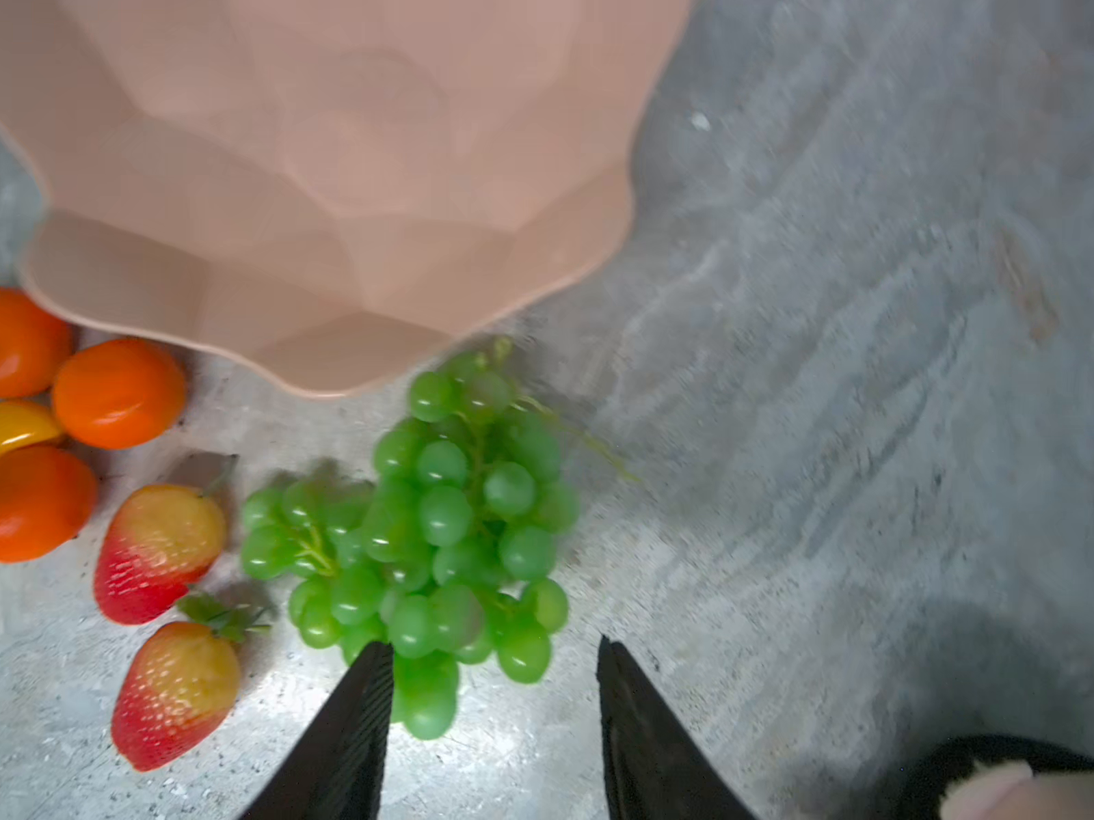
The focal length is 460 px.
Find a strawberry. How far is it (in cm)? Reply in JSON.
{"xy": [181, 681], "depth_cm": 16.7}
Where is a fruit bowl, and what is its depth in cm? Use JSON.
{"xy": [323, 178], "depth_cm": 21.6}
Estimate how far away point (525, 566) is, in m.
0.155
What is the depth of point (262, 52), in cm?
21.6
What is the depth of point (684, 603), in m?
0.201
